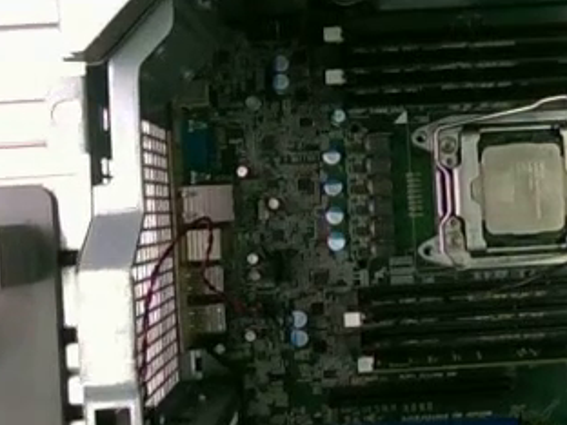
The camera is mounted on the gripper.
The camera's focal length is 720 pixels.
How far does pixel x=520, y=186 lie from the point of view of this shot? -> 33.9 cm
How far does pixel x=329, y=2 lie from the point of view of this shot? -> 33.4 cm
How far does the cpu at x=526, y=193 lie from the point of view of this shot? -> 33.9 cm
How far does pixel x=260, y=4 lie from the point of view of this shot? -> 32.7 cm
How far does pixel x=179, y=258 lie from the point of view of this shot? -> 32.6 cm
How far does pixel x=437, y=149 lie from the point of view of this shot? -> 34.6 cm
